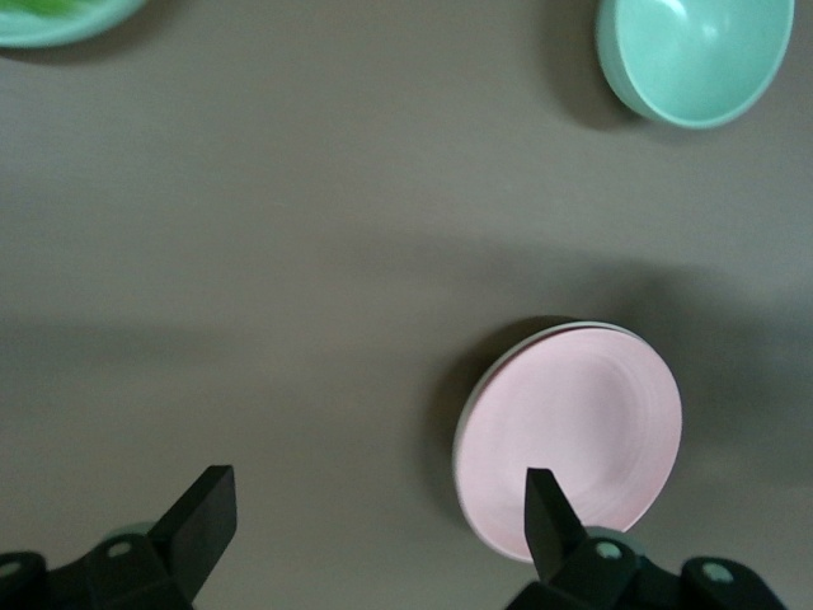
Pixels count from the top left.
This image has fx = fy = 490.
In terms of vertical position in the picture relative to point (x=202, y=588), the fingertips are further up.
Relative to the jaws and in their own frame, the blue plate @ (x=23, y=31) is 0.189m to the left, 0.198m up and 0.106m forward.
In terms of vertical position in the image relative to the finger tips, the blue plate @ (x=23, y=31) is further up.
